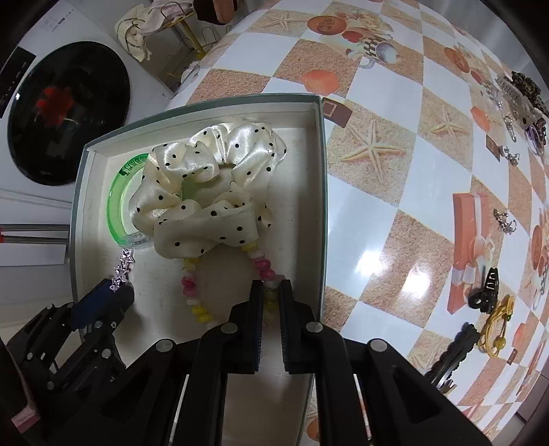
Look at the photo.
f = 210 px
[INFO] the surface at [418, 149] z-depth (cm): 12.0
[INFO] greater camera distance (the silver star hair clip located at [122, 268], the cream polka-dot scrunchie located at [206, 185]): silver star hair clip
[INFO] depth of the surface at [175, 128] (cm): 13.1
[INFO] straight-line distance the silver star hair clip located at [122, 268] to the cream polka-dot scrunchie located at [206, 185] (cm): 11.6
[INFO] the checkered seashell cloth located at [395, 172] camera distance (cm): 12.3
[INFO] the surface at [401, 208] camera depth (cm): 12.2
